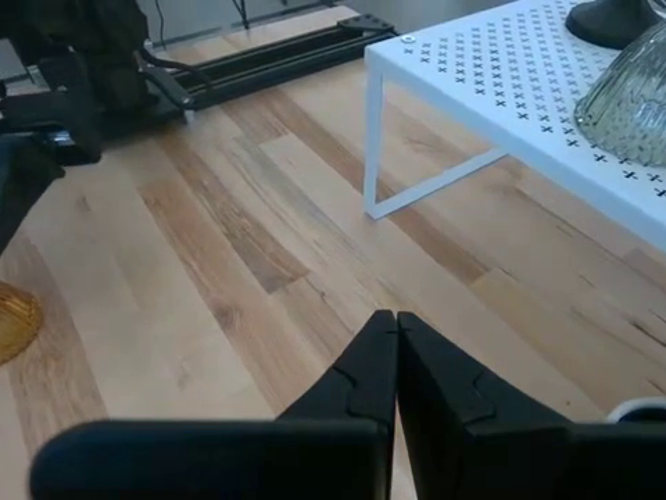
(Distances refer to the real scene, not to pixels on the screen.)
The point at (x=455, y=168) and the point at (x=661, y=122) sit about 253mm from each other.
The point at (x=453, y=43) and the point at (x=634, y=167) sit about 150mm from each other.
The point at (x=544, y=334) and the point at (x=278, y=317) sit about 196mm from each other.
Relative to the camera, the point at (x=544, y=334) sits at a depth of 320mm.
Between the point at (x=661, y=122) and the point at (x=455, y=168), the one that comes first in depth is the point at (x=661, y=122).
